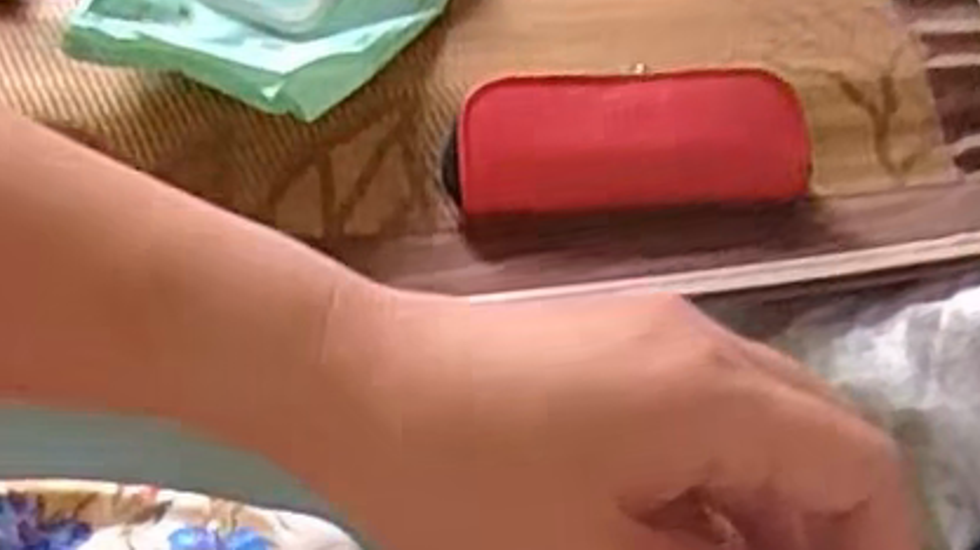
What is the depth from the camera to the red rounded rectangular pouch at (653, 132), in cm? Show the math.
Edge pixels: (454, 147), (809, 134)
True span parallel to the image plane ≈ 14.0 cm
Apparent span = √((809 − 454)² + (147 − 134)²) = 355 px
Focal length ≈ 1430 px
Depth = focal length × true span / apparent span = 1430 × 14.0 / 355 = 56.4 cm
